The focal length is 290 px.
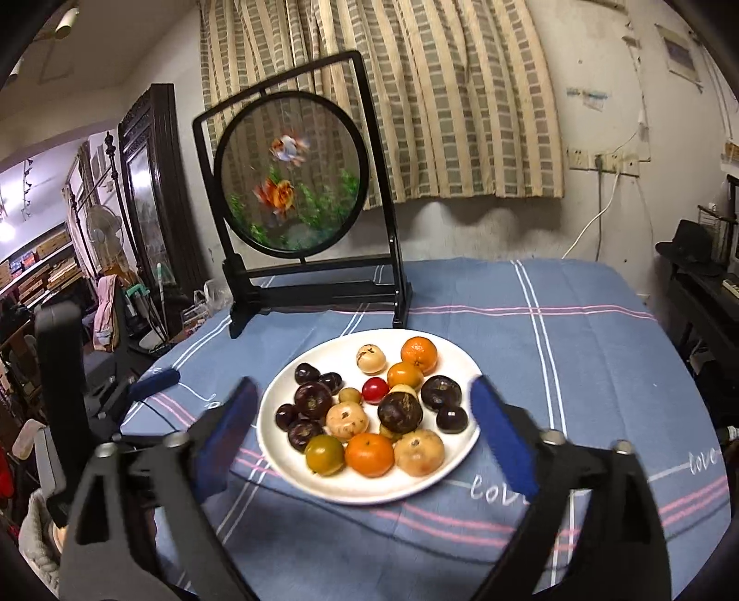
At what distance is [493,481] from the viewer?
0.20 m

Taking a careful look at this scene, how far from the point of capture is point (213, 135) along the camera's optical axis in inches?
41.40

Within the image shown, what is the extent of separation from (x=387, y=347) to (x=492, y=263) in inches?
12.49

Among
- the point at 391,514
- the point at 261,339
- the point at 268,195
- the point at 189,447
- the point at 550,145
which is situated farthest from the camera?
the point at 550,145

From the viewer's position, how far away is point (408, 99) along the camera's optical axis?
796mm

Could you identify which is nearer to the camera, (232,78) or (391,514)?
(391,514)

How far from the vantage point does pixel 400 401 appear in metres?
0.25

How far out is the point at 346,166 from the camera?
1.317 ft

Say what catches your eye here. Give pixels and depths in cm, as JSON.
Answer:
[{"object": "round goldfish screen", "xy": [291, 171], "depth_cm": 42.2}, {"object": "white plate", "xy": [370, 486], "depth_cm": 22.1}, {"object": "red tomato", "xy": [374, 389], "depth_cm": 30.7}]

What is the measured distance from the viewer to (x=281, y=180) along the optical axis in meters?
0.43

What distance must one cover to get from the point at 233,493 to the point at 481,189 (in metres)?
1.02

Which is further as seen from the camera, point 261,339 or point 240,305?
point 240,305

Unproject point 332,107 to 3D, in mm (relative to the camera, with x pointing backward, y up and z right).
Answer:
(-356, 294, -51)

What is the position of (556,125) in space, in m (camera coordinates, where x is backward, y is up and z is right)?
(-0.595, 0.542, 0.584)

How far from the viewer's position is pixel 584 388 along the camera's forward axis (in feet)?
0.79

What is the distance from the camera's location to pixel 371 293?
1.611 feet

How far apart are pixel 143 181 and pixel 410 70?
154.6 cm

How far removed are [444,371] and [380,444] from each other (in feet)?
0.46
